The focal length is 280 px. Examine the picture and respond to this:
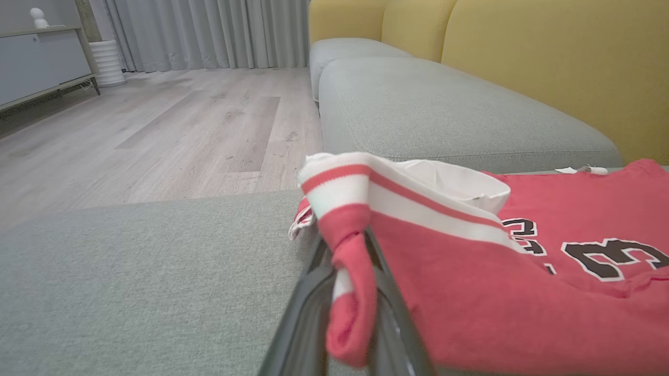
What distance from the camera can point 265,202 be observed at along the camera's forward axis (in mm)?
293

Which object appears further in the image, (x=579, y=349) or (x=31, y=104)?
(x=31, y=104)

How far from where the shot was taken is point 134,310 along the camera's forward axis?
0.173 m

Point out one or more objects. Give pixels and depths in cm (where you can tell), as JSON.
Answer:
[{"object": "white cabinet", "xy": [27, 61]}, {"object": "garment", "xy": [350, 310]}, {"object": "wooden floor", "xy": [148, 119], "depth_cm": 173.7}]

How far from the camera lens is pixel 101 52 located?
2.404 meters

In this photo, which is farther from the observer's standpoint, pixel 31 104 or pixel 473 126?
pixel 31 104

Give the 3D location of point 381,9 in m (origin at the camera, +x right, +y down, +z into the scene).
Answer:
(0.381, -1.440, 2.319)

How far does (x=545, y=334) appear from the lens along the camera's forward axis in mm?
108

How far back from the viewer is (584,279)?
0.168 meters

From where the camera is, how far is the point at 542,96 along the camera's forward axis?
0.775 m

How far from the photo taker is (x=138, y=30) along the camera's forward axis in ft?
9.872

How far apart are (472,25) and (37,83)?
244.4 cm

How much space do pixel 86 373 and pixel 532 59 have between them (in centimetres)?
109.2

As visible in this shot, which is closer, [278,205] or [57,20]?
[278,205]

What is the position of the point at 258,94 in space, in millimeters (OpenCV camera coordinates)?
(-585, -723, 2232)

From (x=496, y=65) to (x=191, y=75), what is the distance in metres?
2.913

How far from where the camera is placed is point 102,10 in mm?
2851

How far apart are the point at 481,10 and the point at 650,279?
1248 millimetres
